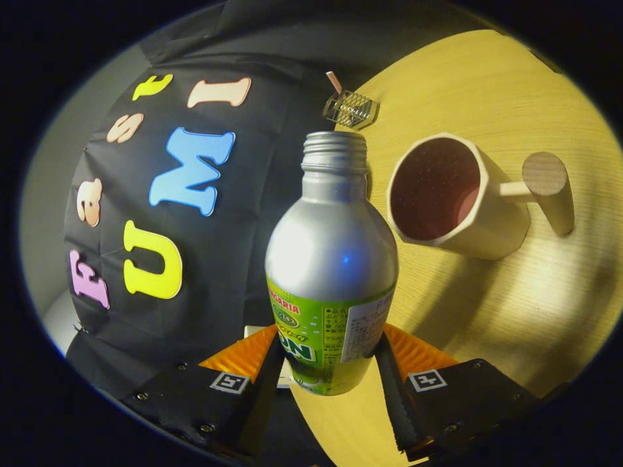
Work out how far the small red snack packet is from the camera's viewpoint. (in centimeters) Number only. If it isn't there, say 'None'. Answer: None
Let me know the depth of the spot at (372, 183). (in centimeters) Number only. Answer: 40
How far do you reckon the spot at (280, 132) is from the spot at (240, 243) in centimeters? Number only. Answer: 52
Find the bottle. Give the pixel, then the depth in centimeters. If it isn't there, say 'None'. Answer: (330, 259), 8 centimetres
